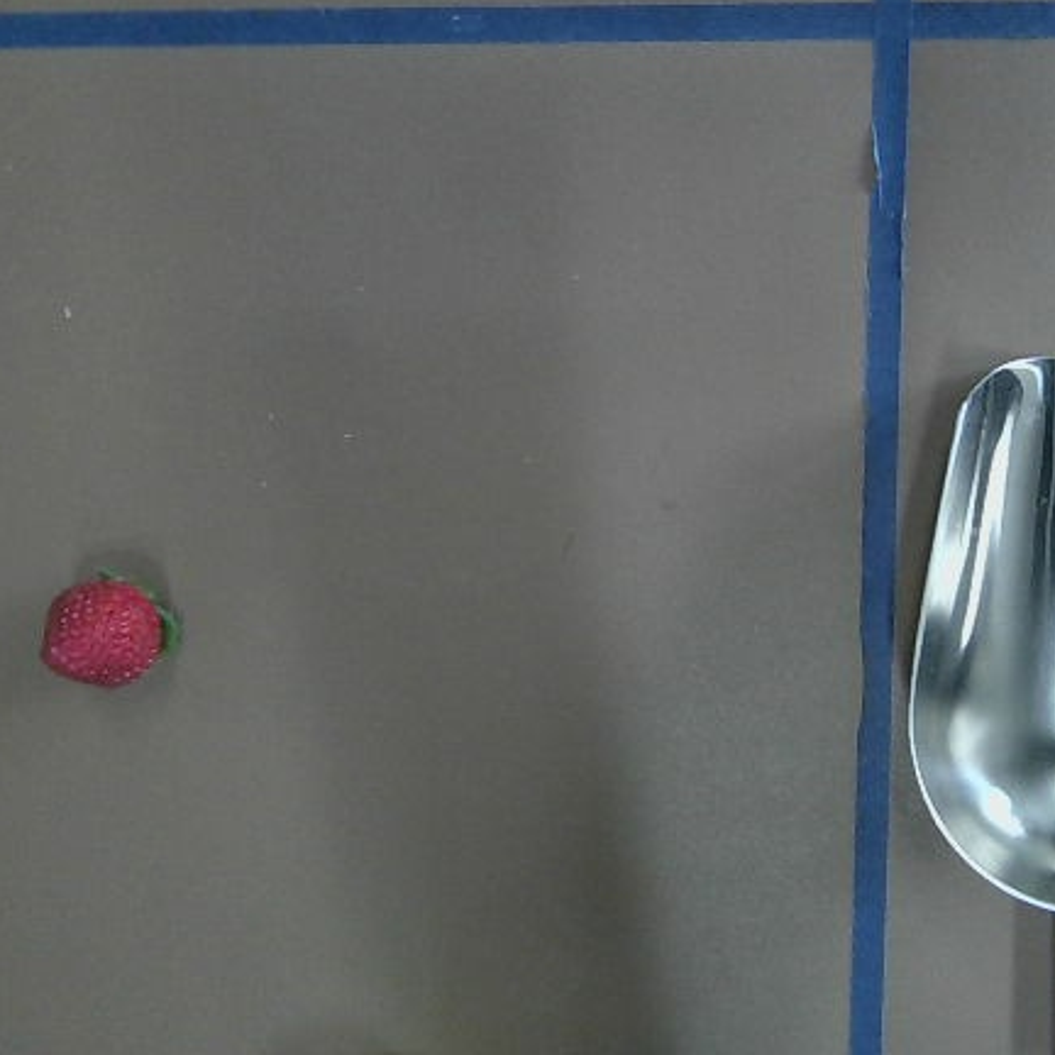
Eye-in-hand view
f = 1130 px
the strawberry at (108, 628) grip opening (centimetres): 3
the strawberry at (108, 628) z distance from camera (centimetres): 32
